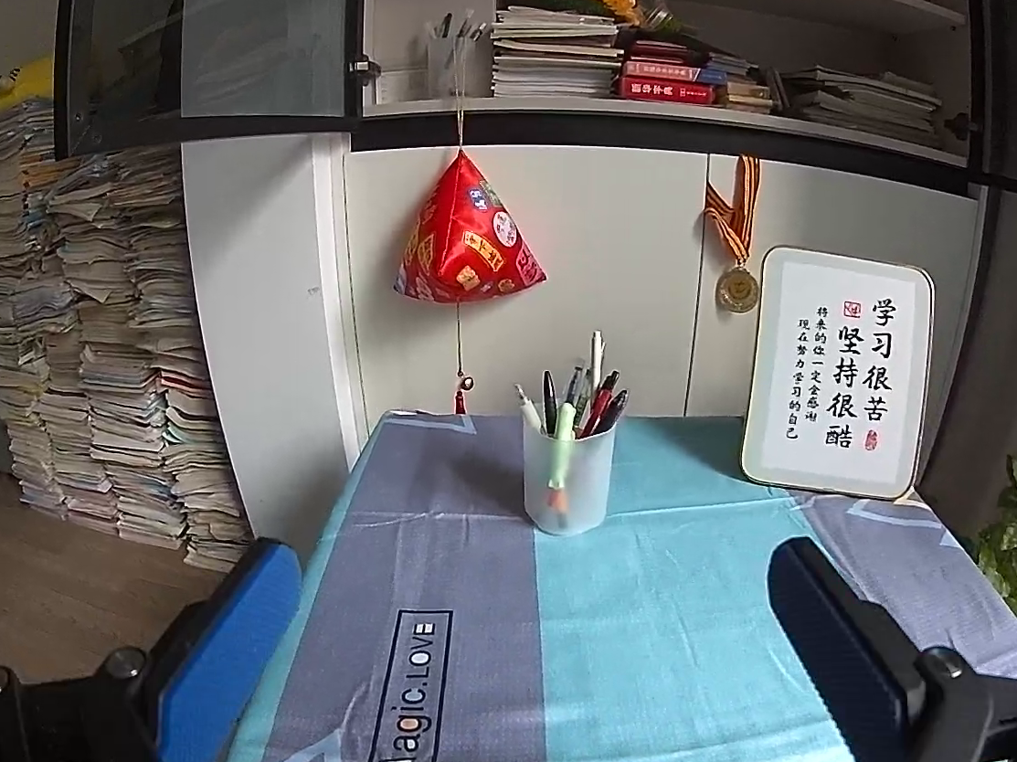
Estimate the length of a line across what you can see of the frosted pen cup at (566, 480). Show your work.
Physical size: about 7.2 cm
Edge pixels: (523, 477), (610, 483)
Size in pixels = sqrt((610 - 523)^2 + (483 - 477)^2) = 87 px
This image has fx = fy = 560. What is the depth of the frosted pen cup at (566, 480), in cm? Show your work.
Distance = focal length * physical size / size in pixels = 560 * 7.2 / 87 = 46.3 cm
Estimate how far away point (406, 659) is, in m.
0.33
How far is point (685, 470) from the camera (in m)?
0.55
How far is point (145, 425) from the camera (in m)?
0.96
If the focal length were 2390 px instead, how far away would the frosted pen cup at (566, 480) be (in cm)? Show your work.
Distance = focal length * physical size / size in pixels = 2390 * 7.2 / 87 = 197.8 cm
